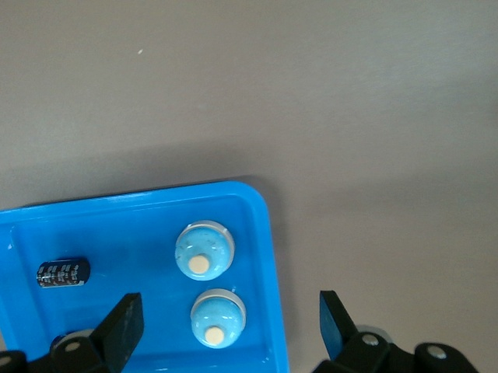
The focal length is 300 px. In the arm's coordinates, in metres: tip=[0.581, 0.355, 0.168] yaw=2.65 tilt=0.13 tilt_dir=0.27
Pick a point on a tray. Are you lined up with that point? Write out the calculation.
Tray: at (139, 217)
Where the gripper would land: (252, 217)
Gap right in the picture ≈ -0.130 m
Gap up in the picture ≈ -0.009 m
Picture right, in the arm's axes = (cos(yaw), sin(yaw)) = (cos(2.65), sin(2.65)) = (-0.882, 0.472)
Picture up, in the arm's axes = (-sin(yaw), cos(yaw)) = (-0.472, -0.882)
Move = gap right × picture right + gap up × picture up = -0.130 × (-0.882, 0.472) + (-0.009) × (-0.472, -0.882) = (0.119, -0.053) m
Target = tip + move = (0.581, 0.355) + (0.119, -0.053) = (0.700, 0.302) m
Distance to move = √(0.119² + (-0.053)²) = 0.130 m
Lined up (within 0.02 m)? 0.130 ≥ 0.02, so no
